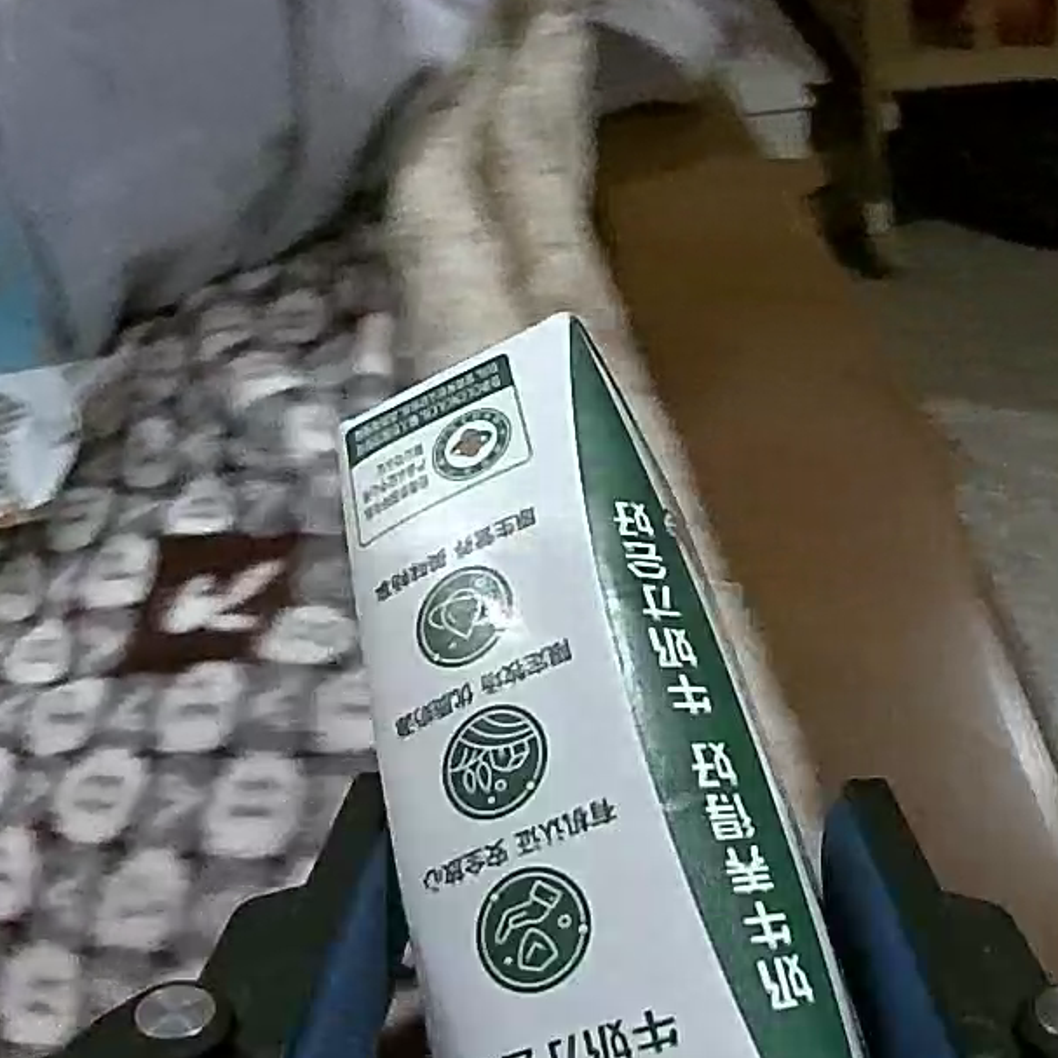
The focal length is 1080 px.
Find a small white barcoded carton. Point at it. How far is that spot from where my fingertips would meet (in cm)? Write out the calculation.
Where the fingertips would meet: at (608, 830), depth ≈ 12.9 cm
Small white barcoded carton: at (645, 1048), depth ≈ 8.2 cm
Ahead = object depth − fingertip depth = 8.2 − 12.9 = -4.7 cm
Right of the fingertips ≈ 0.3 cm
Down from the fingertips ≈ 0.6 cm
Distance = √(ahead² + right² + down²) = √((-4.7)² + 0.3² + 0.6²) = 4.7 cm
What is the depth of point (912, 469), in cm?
27.2
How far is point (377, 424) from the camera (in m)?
0.133
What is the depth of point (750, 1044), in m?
0.080
